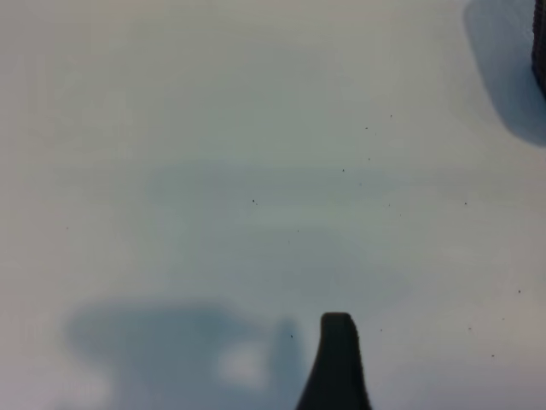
How far does the surface at [265, 201] lie from the point of view of this shot? Roughly is fine. Say it as you would aloud.
Two hundred seventy-seven millimetres
So how far away from us is the surface at [463, 190] in this picture? Roughly is fine. Say it as you would aloud.
Two hundred eighty-three millimetres
If you stretched a string from the surface at [265, 201] straight to the surface at [49, 366], how long would it be? Roughly is fine. Say it as you would aloud.
One hundred forty-six millimetres
